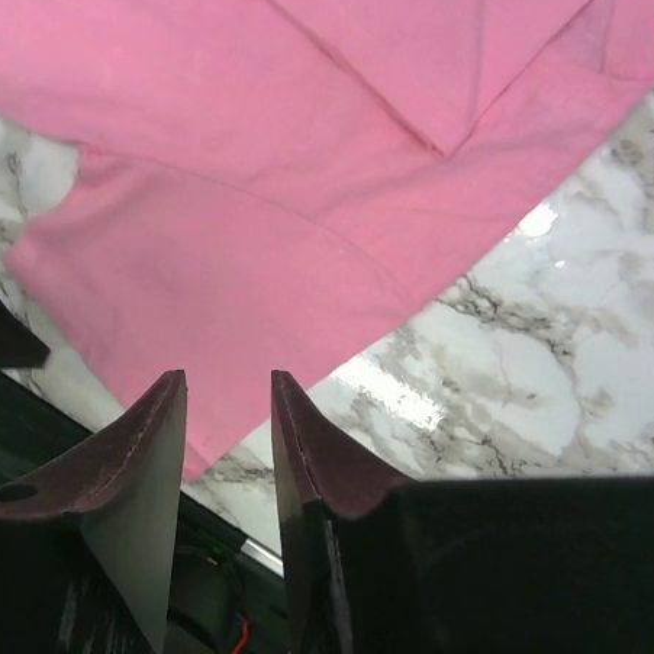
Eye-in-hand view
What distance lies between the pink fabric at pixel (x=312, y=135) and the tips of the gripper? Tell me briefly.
From the fingertips, the distance to the pink fabric at pixel (x=312, y=135) comes to 0.20 metres.
